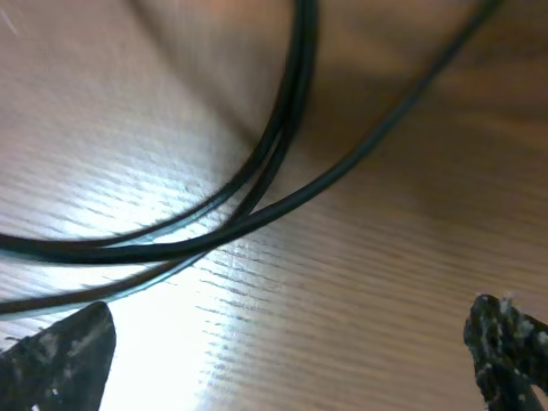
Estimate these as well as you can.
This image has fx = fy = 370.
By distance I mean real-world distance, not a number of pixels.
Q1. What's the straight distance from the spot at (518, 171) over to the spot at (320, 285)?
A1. around 3.4 inches

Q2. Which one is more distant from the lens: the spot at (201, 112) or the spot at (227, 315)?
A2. the spot at (227, 315)

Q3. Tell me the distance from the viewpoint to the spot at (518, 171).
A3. around 5.3 inches

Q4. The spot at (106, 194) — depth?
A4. around 5.6 inches

